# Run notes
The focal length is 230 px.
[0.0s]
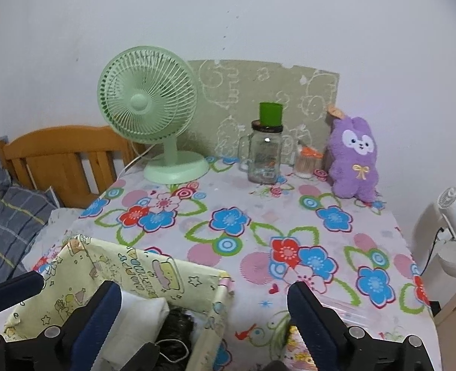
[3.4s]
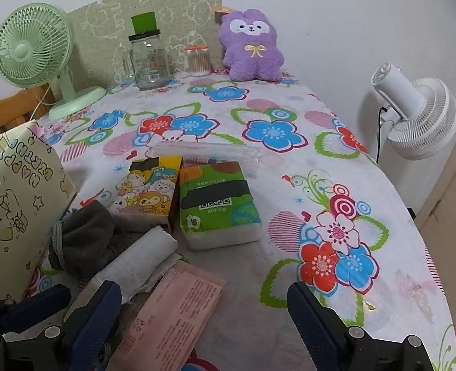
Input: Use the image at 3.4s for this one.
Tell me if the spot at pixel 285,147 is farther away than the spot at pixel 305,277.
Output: yes
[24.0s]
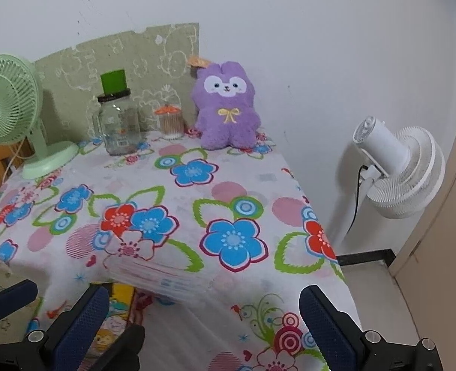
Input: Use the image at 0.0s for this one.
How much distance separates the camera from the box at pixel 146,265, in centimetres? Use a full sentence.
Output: From the lens, the box at pixel 146,265 is about 22.2 cm away.
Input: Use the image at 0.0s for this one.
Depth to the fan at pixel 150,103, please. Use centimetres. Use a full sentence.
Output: The estimated depth of the fan at pixel 150,103 from the camera is 40.5 cm.
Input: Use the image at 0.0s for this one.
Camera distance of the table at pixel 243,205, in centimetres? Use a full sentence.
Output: The scene depth at the table at pixel 243,205 is 47.2 cm.
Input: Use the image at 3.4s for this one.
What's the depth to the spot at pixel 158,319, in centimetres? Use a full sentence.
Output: Along the camera's viewing axis, the spot at pixel 158,319 is 11.3 cm out.
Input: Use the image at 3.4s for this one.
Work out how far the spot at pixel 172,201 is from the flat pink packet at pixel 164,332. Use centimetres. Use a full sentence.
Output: As the crow flies, the spot at pixel 172,201 to the flat pink packet at pixel 164,332 is 9.7 cm.
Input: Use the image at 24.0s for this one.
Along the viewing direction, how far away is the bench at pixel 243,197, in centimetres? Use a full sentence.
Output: The scene depth at the bench at pixel 243,197 is 34.6 cm.
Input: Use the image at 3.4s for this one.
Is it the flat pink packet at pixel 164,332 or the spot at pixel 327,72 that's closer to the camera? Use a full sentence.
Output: Of the flat pink packet at pixel 164,332 and the spot at pixel 327,72, the camera is closer to the flat pink packet at pixel 164,332.
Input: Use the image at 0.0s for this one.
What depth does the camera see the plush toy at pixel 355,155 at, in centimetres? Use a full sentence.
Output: The depth of the plush toy at pixel 355,155 is 49.0 cm.
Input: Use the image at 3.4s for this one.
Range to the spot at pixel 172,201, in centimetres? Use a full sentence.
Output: In camera coordinates, the spot at pixel 172,201 has a depth of 17.4 cm.
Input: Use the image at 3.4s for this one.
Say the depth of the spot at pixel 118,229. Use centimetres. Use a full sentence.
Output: The camera sees the spot at pixel 118,229 at a depth of 16.2 cm.
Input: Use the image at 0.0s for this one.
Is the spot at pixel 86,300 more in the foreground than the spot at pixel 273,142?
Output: yes
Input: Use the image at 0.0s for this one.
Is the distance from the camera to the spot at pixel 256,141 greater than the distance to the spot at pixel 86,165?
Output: no
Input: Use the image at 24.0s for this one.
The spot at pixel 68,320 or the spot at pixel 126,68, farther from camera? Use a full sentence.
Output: Between the spot at pixel 68,320 and the spot at pixel 126,68, the one lying at greater depth is the spot at pixel 126,68.
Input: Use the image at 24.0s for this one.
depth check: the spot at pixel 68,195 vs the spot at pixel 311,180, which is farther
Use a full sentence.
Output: Depth comparison of the spot at pixel 68,195 and the spot at pixel 311,180: the farther is the spot at pixel 311,180.
